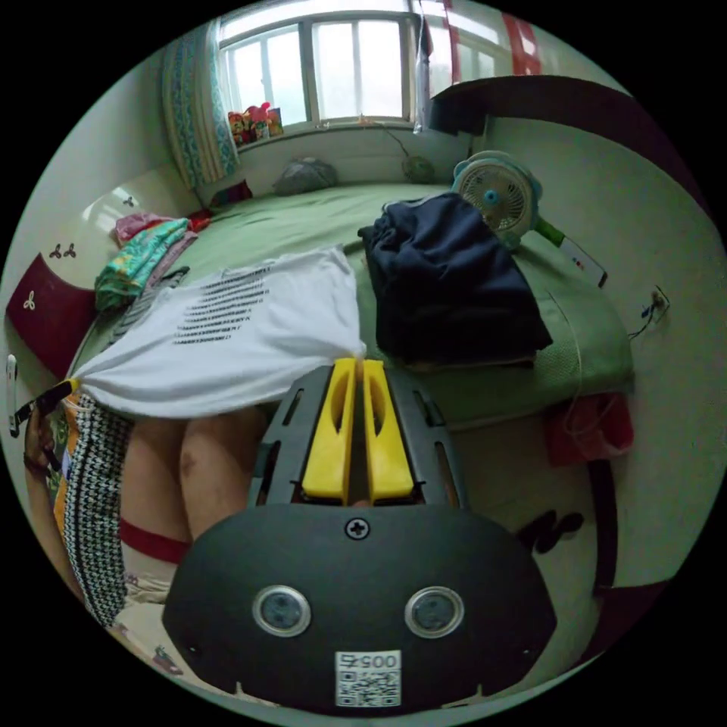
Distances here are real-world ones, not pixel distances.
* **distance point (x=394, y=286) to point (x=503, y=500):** 84.2 cm.
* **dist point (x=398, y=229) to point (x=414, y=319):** 16.0 cm.
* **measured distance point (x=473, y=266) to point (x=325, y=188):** 139.7 cm.
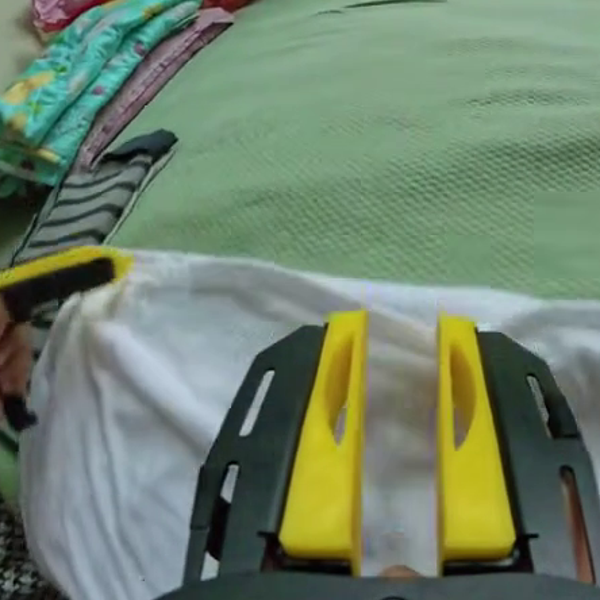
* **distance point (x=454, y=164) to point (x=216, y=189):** 22.8 cm.
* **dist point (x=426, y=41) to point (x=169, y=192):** 35.9 cm.
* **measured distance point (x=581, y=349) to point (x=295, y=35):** 66.0 cm.
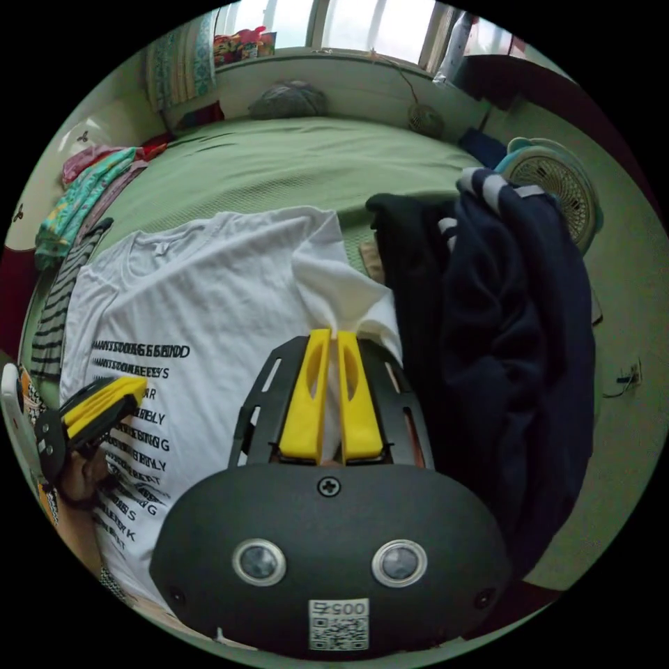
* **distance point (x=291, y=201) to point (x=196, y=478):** 39.8 cm.
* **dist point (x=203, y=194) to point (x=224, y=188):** 4.7 cm.
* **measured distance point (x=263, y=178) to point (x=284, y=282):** 27.4 cm.
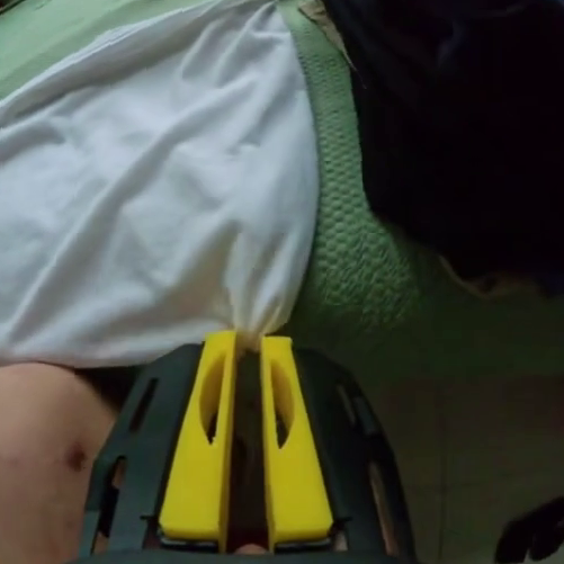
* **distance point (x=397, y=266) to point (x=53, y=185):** 28.3 cm.
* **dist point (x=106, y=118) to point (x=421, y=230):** 28.3 cm.
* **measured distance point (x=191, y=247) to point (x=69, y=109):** 24.7 cm.
